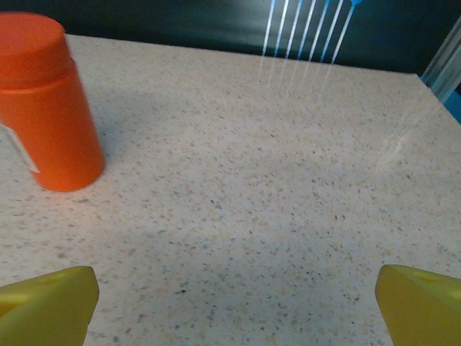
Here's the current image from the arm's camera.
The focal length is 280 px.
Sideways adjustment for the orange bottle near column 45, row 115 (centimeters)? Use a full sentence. Lining my fingers up with the orange bottle near column 45, row 115 takes a sideways move of 11 cm left.
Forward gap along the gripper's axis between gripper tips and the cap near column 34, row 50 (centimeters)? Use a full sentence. The remaining forward travel before the fingers are even with the cap near column 34, row 50 is 9 cm.
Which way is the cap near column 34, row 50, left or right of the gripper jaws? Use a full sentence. In this image, the cap near column 34, row 50 sits on the gripper's left.
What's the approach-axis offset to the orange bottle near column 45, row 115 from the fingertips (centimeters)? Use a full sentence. In the pointing direction, the distance still to close between the jaws and the orange bottle near column 45, row 115 is 9 cm.
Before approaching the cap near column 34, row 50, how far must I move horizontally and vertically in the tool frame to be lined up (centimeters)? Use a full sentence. To center the cap near column 34, row 50 on the tool axis, the gripper moves 10 cm left and 7 cm up.
